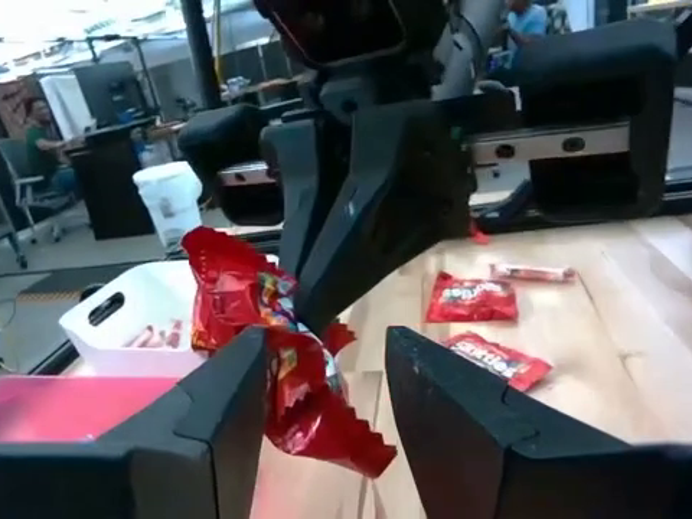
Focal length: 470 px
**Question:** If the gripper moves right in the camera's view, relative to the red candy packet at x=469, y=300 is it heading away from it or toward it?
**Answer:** toward it

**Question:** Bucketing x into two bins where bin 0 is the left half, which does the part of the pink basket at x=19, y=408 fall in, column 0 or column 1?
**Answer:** column 0

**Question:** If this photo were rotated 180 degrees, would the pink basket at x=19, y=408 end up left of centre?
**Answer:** no

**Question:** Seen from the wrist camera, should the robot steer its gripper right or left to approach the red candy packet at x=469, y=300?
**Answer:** right

